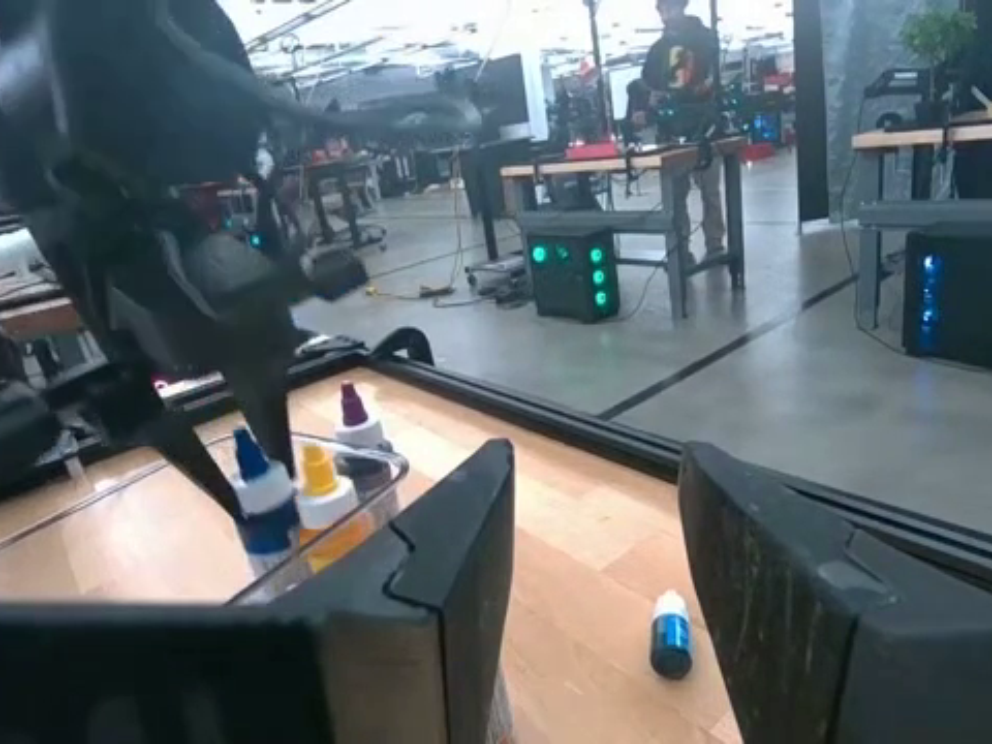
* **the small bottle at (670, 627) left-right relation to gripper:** Right
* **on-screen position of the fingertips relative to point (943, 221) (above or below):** Below
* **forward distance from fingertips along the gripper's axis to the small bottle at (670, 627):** 15.3 cm
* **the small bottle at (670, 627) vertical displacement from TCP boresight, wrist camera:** Down: 16.8 cm
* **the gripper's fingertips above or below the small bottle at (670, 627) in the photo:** Above
